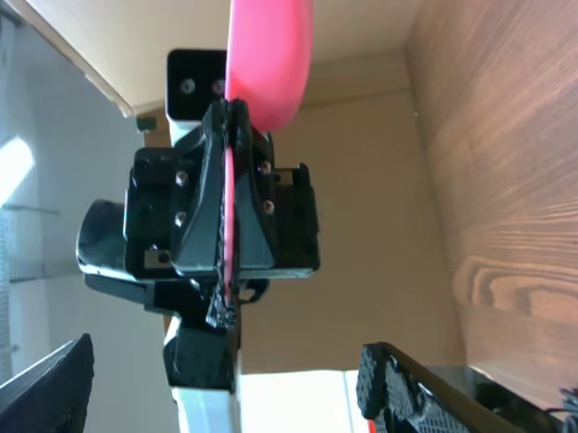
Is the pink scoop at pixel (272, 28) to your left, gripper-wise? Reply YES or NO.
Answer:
NO
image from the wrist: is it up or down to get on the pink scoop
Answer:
Up, as the camera sees it.
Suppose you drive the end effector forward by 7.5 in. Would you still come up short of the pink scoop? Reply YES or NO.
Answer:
NO
